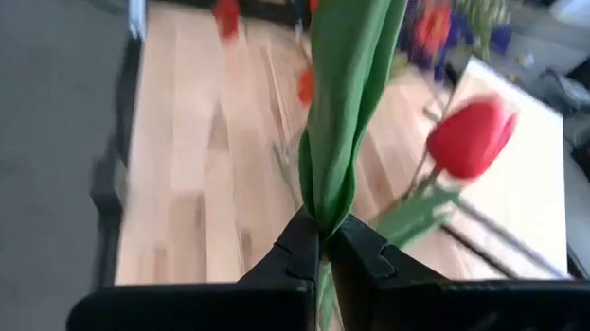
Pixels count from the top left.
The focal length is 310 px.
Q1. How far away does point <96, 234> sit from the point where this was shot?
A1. approximately 350 millimetres

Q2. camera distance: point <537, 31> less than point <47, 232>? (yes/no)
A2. no

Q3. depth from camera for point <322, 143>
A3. approximately 88 millimetres

